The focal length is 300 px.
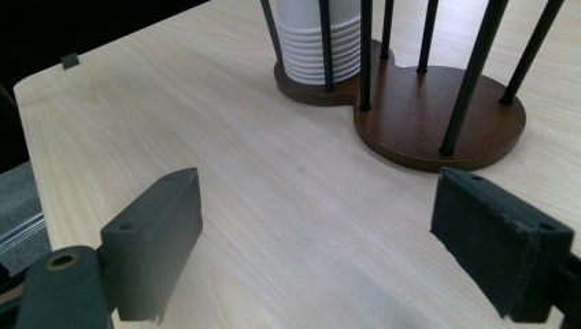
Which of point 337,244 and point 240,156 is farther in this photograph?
point 240,156

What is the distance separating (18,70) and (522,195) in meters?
1.283

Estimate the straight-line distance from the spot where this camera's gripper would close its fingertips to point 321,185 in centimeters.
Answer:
7.5

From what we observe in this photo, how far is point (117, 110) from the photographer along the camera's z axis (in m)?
0.294

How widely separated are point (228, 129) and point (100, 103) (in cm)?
16.7

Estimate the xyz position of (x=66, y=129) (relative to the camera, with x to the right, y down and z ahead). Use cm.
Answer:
(-21.6, -3.3, 28.6)

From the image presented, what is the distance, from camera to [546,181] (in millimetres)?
162

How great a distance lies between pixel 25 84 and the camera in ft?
1.255

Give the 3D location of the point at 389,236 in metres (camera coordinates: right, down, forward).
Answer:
(0.052, 0.038, 0.155)

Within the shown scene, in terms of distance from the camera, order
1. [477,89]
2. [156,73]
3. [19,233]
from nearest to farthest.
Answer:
[477,89] < [156,73] < [19,233]

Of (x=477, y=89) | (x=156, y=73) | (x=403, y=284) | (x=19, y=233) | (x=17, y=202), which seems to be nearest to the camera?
(x=403, y=284)

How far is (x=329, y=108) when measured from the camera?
0.238 m

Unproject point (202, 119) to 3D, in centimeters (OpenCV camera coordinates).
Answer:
(-7.6, -3.8, 25.8)

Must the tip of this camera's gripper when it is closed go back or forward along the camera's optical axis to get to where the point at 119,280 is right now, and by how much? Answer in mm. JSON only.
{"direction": "back", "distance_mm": 50}

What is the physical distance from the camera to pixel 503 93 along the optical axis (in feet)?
0.659

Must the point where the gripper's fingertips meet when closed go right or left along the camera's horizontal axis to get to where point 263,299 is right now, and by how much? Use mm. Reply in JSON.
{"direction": "left", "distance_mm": 21}

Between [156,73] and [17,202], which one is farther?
[17,202]

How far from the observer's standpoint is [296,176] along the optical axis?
7.68 inches

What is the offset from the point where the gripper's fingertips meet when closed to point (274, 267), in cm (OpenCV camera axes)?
(-1.7, 4.7, 4.1)

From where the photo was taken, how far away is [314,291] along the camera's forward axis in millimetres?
142

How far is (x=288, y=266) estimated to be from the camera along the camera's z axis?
153 millimetres

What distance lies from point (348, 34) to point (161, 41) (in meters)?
0.294

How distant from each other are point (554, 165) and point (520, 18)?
20.2 centimetres

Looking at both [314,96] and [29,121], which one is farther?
[29,121]

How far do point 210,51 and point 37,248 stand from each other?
1.151m

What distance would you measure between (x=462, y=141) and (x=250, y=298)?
0.150m

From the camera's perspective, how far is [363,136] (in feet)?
0.662
